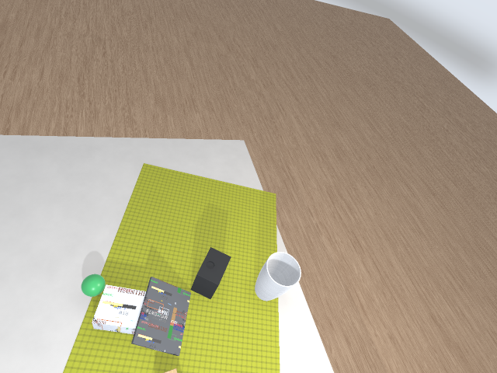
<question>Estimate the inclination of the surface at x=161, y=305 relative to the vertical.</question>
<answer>~61 degrees</answer>
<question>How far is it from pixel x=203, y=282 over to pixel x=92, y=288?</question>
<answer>~7.8 inches</answer>
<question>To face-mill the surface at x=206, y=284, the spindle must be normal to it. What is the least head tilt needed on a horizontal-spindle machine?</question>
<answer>~0 degrees</answer>
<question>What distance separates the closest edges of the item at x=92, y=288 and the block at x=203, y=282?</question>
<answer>~6.4 inches</answer>
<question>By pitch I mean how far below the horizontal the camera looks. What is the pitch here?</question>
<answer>~47 degrees</answer>
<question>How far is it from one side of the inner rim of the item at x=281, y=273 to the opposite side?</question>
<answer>~2.7 inches</answer>
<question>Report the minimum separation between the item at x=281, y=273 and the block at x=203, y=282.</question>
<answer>~2.6 inches</answer>
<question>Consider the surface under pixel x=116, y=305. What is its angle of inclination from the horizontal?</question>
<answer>~0 degrees</answer>
